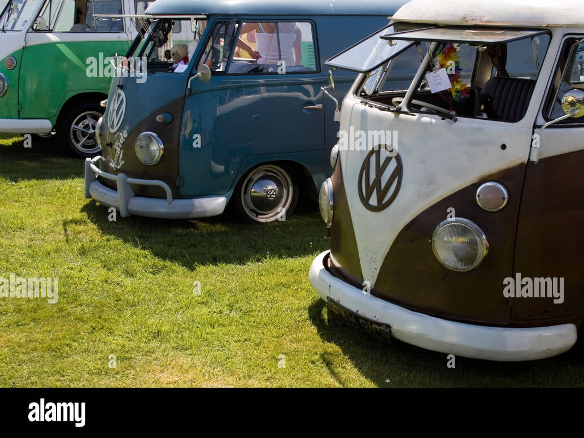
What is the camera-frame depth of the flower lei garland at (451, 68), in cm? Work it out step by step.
Opposite edges: (444, 44), (459, 102)
Real size across the view ≈ 39.4 cm
Size in pixels = √((459 − 444)² + (102 − 44)²) = 60 px
Focal length ≈ 760 px
Distance from the camera = focal length × real size / size in pixels = 760 × 39.4 / 60 = 499.1 cm
